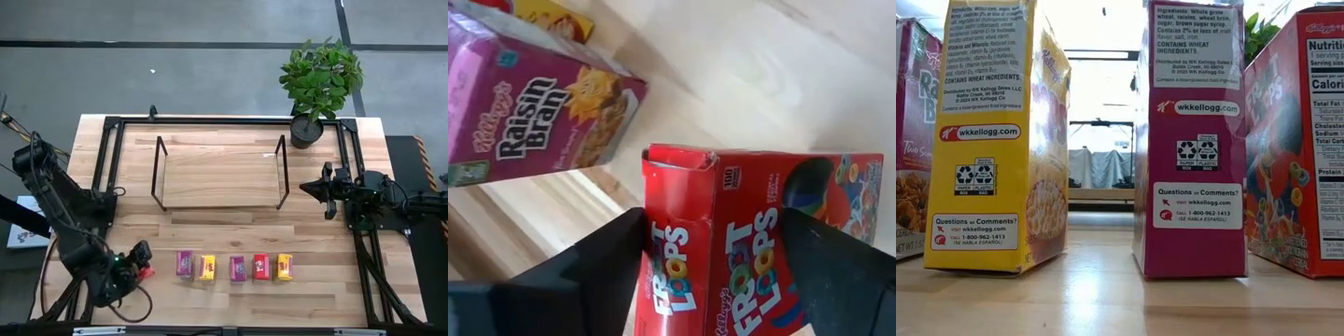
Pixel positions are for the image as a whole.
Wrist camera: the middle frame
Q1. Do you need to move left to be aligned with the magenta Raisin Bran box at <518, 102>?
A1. Yes

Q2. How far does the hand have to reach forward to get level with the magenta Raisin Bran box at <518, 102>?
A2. 41 mm

